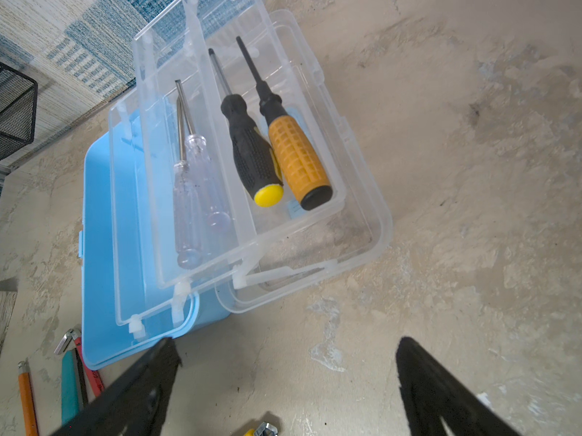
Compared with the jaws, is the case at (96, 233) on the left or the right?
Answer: Left
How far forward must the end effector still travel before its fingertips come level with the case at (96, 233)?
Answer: 20.6 cm
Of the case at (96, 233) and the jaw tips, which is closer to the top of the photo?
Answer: The case at (96, 233)
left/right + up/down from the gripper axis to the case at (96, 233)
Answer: 23.4 cm left; 7.0 cm down
